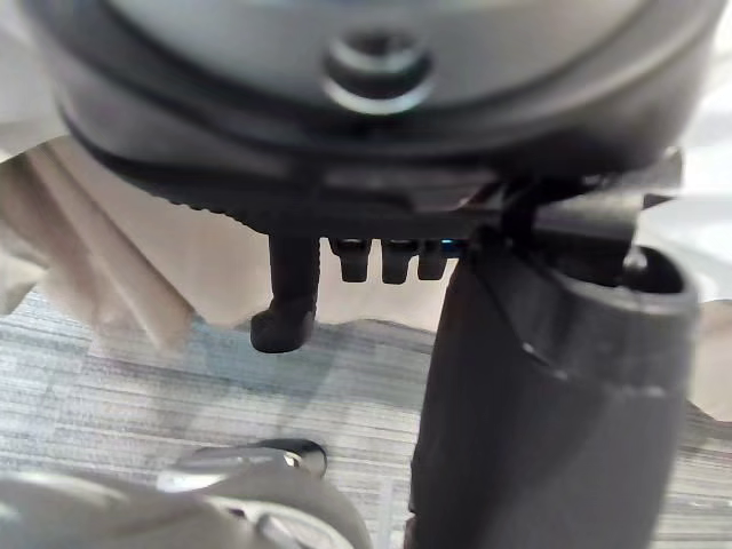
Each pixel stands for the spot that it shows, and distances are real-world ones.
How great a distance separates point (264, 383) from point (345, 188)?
22.76 inches

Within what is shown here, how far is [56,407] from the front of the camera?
0.506 m

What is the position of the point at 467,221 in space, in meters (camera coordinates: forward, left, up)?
(0.071, -0.018, 0.015)

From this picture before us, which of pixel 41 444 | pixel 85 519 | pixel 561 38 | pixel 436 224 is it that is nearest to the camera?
pixel 561 38

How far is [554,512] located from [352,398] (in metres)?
0.593

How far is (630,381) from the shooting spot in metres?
0.045

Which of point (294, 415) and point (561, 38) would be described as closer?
point (561, 38)

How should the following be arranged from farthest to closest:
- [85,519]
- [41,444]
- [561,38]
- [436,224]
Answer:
[41,444]
[85,519]
[436,224]
[561,38]

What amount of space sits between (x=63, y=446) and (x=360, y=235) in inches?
26.12

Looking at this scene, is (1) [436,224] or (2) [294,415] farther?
(2) [294,415]

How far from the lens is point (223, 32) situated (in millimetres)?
44

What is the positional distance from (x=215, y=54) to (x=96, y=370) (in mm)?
658

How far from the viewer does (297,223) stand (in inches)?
3.08

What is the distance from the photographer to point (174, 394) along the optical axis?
0.547 m

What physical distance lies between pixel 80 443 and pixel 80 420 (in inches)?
1.30

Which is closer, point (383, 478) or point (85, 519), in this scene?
point (85, 519)

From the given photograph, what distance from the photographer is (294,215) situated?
0.240ft

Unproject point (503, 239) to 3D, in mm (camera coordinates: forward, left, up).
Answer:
(58, -21, 9)

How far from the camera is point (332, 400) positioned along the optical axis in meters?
0.603

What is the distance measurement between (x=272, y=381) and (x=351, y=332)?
161 mm

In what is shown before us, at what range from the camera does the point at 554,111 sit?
4.9 centimetres

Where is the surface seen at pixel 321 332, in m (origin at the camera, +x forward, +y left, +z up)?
(0.617, 0.107, -0.071)

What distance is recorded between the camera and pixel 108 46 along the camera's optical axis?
4.6 cm
